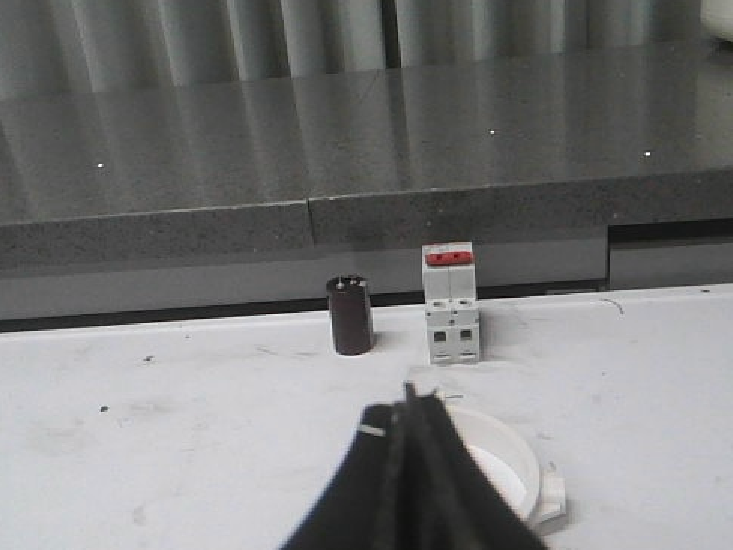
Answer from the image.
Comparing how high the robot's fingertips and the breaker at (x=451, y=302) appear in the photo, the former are lower.
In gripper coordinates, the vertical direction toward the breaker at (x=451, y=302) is down.
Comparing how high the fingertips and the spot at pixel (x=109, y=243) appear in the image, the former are lower.
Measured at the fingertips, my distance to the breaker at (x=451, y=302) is 386 millimetres.
